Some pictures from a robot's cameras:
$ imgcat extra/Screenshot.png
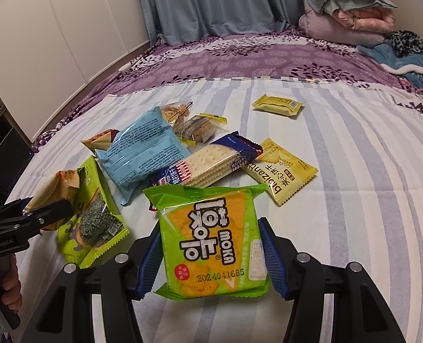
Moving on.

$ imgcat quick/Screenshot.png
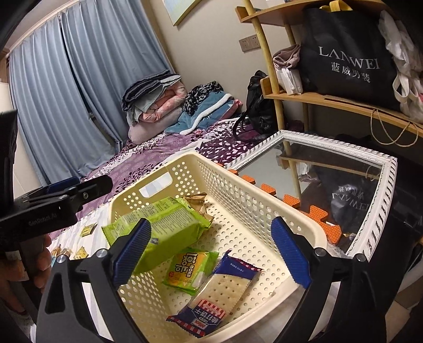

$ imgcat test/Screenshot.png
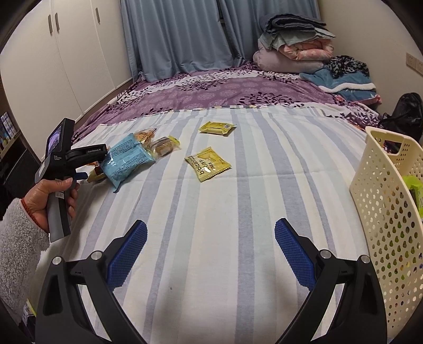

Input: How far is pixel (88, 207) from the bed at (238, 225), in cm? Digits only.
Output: 28.5
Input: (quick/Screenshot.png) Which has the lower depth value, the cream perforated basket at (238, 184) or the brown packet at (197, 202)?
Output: cream perforated basket
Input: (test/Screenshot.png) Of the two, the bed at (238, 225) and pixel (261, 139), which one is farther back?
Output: pixel (261, 139)
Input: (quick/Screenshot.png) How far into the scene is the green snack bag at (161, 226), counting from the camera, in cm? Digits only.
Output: 19.7
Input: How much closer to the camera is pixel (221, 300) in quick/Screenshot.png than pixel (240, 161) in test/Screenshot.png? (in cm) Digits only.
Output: 13.7
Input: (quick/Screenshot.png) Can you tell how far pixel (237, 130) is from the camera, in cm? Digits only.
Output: 88.8
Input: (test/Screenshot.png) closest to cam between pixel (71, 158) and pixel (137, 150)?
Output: pixel (71, 158)
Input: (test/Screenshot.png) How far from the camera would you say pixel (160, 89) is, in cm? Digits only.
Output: 104.0
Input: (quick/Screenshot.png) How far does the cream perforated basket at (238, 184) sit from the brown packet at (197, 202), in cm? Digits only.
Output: 13.6
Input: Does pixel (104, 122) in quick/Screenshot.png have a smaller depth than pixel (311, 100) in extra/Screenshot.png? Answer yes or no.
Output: No.
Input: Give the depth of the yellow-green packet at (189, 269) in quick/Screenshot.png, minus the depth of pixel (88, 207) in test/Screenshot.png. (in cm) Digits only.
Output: -5.9
